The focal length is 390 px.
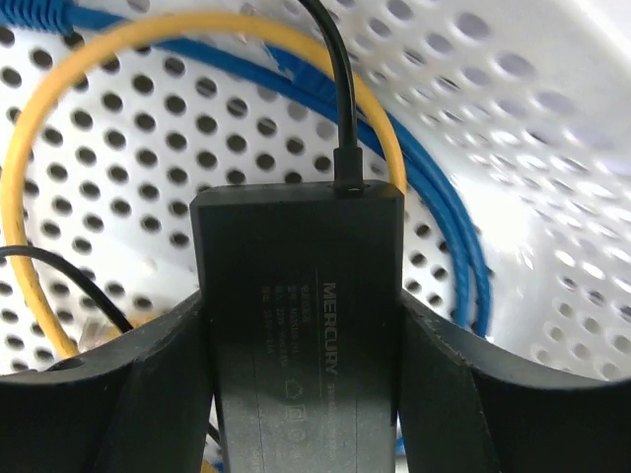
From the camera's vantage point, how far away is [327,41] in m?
0.10

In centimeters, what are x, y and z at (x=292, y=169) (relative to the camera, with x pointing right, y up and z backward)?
(-0.8, 2.5, -14.0)

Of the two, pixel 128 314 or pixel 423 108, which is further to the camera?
pixel 128 314

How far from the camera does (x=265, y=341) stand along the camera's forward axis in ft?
0.37

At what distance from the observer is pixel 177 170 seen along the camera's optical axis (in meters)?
0.14

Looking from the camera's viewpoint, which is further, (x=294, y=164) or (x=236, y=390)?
(x=294, y=164)

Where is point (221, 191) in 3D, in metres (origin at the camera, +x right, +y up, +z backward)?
(-0.027, 0.014, -0.112)

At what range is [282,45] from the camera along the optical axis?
116 mm

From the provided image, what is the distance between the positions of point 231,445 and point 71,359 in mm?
68

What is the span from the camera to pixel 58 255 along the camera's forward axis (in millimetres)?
143

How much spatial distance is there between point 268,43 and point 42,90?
0.07 m

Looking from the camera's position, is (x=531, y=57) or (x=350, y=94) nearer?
(x=531, y=57)

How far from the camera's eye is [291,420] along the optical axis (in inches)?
4.80

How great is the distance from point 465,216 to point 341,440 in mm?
92

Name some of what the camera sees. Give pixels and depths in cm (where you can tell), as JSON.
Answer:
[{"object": "blue cable", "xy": [463, 236]}, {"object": "thin black lead", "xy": [340, 89], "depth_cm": 10.7}, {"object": "perforated basket", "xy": [552, 118], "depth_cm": 8.4}, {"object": "black power brick", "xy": [296, 256], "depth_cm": 10.5}, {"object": "yellow cable", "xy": [17, 158]}]

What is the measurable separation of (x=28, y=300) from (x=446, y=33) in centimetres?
16.6

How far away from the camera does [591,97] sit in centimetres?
7.0

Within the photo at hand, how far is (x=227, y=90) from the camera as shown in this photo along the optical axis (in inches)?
5.09
